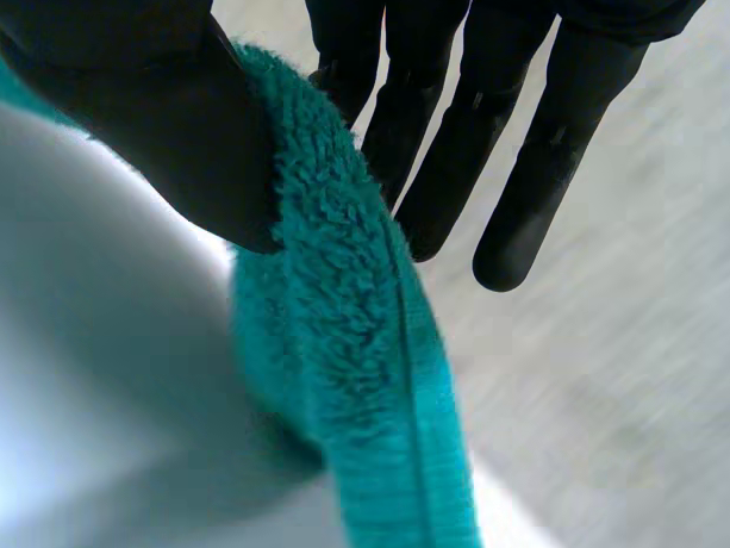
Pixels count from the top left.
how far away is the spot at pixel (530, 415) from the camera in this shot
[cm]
roughly 55.5 centimetres
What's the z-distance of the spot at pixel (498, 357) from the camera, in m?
roughly 0.569 metres
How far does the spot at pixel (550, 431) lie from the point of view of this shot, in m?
roughly 0.547 metres
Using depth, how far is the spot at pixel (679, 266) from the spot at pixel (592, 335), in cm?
roughly 11.7 centimetres
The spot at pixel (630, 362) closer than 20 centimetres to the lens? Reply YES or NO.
NO
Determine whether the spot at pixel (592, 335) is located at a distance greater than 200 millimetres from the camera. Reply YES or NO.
YES
